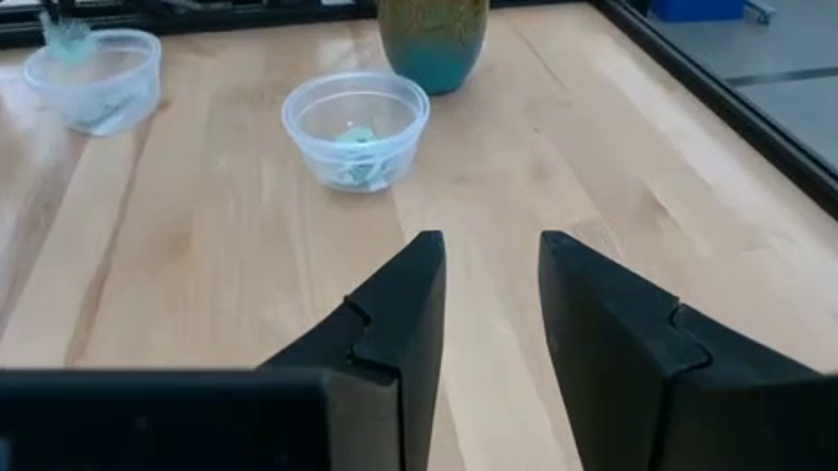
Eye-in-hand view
The cup lies ahead of the gripper tips, along the gripper axis, by 38.5 cm.
